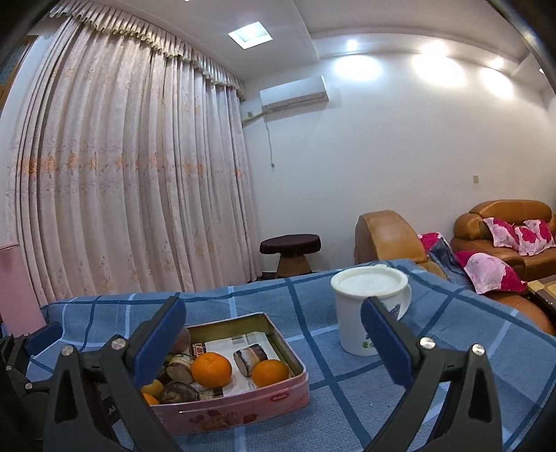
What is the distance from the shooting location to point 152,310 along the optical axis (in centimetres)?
32.7

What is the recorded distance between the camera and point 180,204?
1527mm

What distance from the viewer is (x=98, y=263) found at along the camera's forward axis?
90.8 centimetres

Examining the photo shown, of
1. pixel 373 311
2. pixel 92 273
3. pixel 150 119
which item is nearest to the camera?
pixel 373 311

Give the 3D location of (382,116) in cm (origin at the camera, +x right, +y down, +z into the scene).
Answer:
(127.4, -138.5, 190.6)

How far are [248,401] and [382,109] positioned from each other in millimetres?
2708

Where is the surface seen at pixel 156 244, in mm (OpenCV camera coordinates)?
(-784, 42, 1307)

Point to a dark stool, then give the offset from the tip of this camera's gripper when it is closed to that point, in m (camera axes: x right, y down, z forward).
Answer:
(292, 254), offset (0.204, 0.122, 1.950)

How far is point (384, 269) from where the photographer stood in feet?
0.87

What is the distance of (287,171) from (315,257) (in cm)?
109.9

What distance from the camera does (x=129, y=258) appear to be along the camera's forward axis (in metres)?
1.10

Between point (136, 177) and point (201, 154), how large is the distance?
29.85 inches

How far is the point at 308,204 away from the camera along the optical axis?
2.47 metres

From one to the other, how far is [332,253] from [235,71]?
105.25 inches

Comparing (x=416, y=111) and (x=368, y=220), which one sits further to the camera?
(x=416, y=111)

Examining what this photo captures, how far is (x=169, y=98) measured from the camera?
1317mm

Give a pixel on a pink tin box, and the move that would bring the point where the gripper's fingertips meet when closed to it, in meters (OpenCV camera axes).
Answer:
[243,403], offset (-0.025, 0.108, 0.014)

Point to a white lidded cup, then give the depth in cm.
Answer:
(350, 319), 22.4 cm

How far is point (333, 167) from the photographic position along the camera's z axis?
227.3 cm

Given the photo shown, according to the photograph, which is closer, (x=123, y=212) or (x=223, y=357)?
(x=223, y=357)
